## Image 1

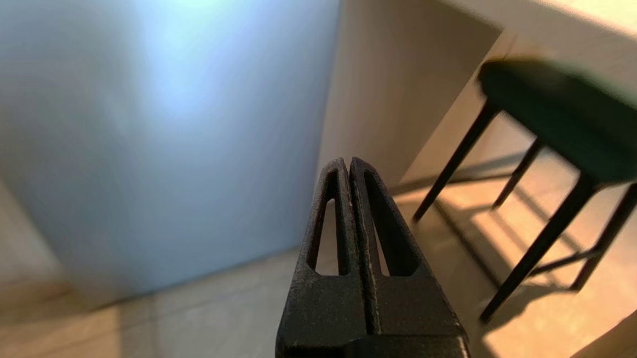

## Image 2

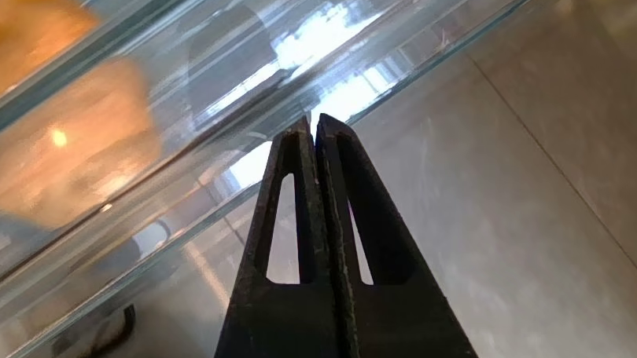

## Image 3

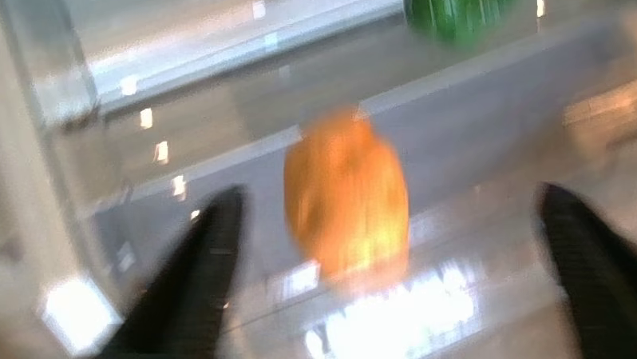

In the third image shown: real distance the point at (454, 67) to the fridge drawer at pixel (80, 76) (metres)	0.266
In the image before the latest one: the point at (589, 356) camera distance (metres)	1.035
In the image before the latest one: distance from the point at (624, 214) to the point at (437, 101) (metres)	0.418
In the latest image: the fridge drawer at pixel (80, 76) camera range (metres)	0.346
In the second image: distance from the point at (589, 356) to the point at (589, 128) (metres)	0.441
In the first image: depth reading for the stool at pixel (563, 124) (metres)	0.714
